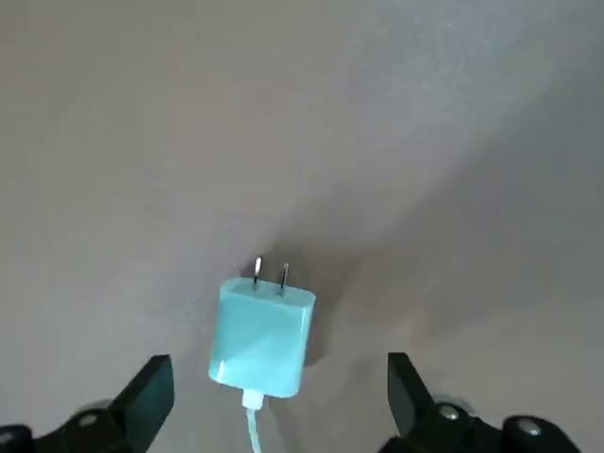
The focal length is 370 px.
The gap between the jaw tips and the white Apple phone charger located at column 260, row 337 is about 0.012 m.
